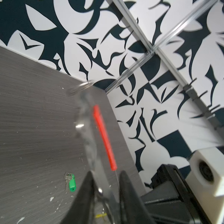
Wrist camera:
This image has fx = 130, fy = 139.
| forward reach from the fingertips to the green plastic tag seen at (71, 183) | 19.4 centimetres. |
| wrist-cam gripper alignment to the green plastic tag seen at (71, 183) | 10.6 centimetres left, then 29.3 centimetres down. |
